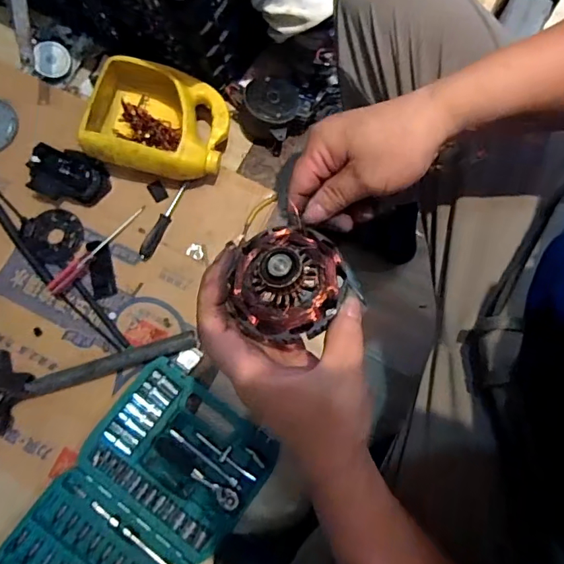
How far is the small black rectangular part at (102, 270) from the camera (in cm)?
81.3
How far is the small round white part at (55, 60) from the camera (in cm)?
90.1
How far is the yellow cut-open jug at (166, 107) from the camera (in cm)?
83.1
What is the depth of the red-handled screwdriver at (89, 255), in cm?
81.7
